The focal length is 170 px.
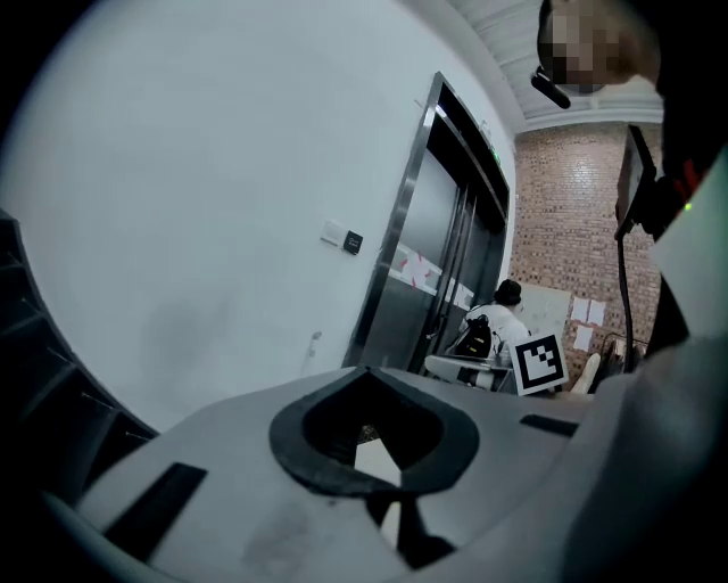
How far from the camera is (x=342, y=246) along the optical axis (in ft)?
2.491

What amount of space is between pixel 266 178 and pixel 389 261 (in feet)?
2.221

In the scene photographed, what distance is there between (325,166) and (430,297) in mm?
1420

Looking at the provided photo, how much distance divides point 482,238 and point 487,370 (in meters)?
2.695

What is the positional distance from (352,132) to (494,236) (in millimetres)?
2915

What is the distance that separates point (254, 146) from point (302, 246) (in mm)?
432

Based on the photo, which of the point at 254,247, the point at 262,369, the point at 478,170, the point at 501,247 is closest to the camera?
the point at 254,247

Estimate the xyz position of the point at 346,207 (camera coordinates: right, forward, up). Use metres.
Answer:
(-0.089, 0.729, 0.366)

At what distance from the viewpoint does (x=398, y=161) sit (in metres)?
0.839

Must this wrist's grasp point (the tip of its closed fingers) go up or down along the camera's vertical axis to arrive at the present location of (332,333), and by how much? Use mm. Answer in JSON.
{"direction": "down", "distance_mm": 163}

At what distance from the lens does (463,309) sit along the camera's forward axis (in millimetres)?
2164

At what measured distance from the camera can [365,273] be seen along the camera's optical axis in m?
0.864

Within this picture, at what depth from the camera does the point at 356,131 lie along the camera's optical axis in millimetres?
659

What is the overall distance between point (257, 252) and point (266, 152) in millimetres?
383

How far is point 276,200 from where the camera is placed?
1.827 feet

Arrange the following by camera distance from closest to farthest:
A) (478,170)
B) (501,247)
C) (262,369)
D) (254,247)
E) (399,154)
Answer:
(254,247) → (262,369) → (399,154) → (478,170) → (501,247)

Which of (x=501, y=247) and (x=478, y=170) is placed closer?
(x=478, y=170)

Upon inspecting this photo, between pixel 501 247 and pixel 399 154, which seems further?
pixel 501 247

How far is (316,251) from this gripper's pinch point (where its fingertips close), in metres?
0.656

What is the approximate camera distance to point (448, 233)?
5.276 feet

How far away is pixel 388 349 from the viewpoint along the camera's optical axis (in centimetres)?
140.0

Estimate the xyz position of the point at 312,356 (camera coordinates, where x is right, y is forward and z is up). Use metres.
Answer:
(-0.260, 0.774, -0.329)

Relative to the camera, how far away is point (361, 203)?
0.766m

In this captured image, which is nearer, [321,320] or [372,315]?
[321,320]

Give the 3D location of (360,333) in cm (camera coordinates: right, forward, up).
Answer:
(-3.3, 88.9, -23.4)

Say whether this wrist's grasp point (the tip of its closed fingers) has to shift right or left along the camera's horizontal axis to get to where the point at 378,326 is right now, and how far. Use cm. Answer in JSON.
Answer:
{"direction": "right", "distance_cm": 8.2}

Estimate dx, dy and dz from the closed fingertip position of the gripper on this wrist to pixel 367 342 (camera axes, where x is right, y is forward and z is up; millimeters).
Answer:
(5, 1127, -342)
